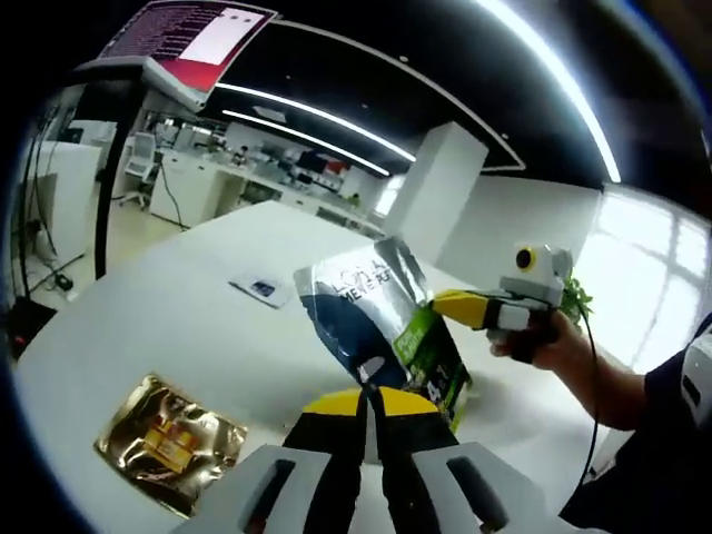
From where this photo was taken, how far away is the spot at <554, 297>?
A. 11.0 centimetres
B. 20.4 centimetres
B
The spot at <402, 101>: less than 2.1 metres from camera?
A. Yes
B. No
B
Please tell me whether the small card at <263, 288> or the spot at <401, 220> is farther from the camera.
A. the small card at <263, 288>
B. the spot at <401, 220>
B
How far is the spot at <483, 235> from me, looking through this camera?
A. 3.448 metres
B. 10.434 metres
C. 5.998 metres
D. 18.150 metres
A
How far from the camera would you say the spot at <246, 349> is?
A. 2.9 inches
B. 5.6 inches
B
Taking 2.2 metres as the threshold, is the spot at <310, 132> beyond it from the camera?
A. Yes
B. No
A
